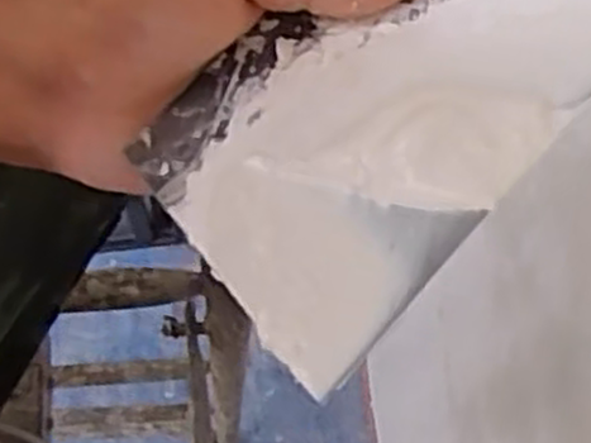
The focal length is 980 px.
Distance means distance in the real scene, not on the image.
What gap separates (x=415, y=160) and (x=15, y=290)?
0.229 meters

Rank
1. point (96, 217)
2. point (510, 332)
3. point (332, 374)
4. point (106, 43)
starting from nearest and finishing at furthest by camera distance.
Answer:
1. point (332, 374)
2. point (106, 43)
3. point (96, 217)
4. point (510, 332)

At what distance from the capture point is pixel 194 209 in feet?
0.879

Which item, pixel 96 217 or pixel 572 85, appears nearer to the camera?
pixel 572 85

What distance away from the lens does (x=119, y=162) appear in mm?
289

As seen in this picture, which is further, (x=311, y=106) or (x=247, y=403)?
(x=247, y=403)

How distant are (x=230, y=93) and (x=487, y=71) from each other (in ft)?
0.243

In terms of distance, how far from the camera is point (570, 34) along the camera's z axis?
0.878ft

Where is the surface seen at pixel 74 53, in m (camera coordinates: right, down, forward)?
(-0.061, -0.046, 0.266)

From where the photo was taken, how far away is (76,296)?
76.2 cm

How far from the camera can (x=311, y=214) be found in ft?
0.846

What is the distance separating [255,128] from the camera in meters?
0.277

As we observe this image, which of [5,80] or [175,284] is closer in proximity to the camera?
[5,80]

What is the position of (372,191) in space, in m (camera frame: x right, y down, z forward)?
(0.020, -0.008, 0.257)

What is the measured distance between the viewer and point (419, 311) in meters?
1.838

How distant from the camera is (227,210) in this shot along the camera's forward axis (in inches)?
10.40

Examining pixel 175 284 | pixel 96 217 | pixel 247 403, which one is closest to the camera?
pixel 96 217

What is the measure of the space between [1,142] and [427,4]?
0.133m

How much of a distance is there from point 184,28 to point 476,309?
1.573 m

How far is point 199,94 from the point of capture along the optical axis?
0.946 ft

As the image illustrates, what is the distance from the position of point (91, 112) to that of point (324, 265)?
0.268 ft

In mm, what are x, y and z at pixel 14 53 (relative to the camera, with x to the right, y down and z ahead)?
(-80, -48, 276)

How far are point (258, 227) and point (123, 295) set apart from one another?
0.521m
